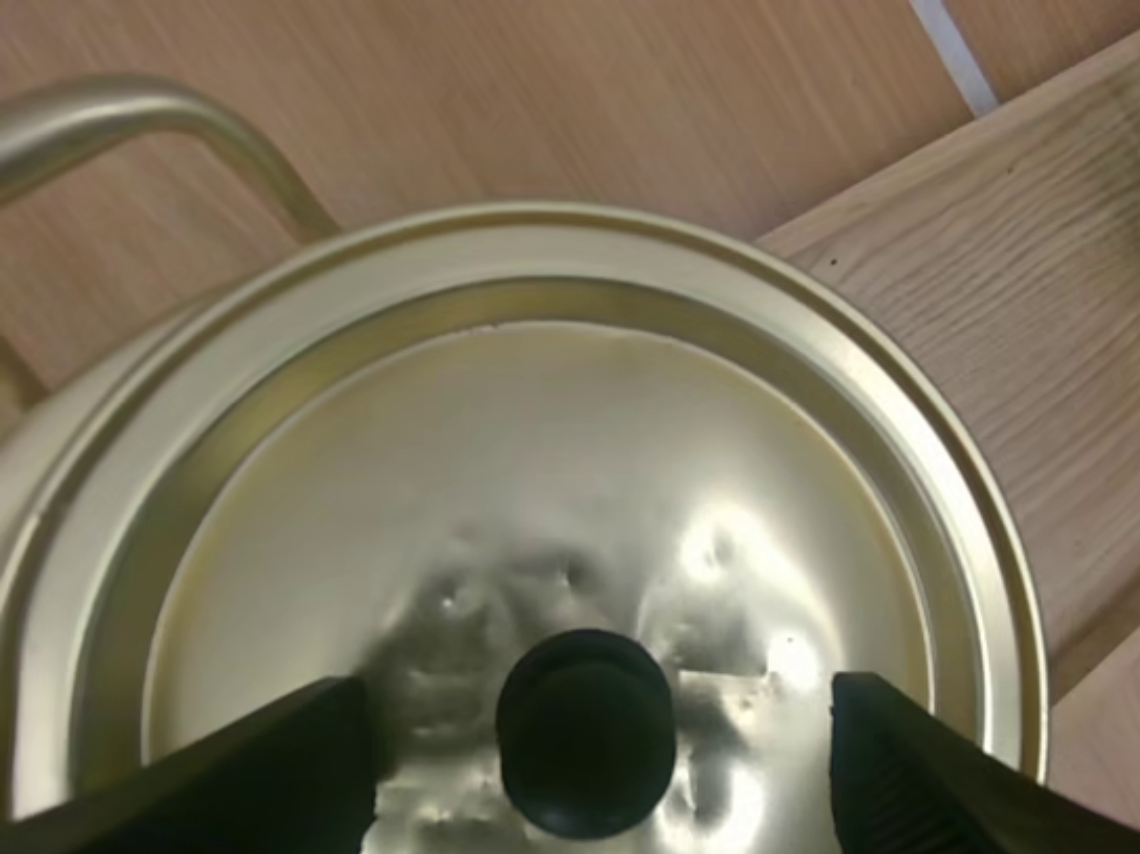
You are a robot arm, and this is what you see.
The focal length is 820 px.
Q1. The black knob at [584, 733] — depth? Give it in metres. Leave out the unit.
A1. 0.117

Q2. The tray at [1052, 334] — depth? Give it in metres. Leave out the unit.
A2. 0.258

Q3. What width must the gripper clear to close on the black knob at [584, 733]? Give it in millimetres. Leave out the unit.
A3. 26

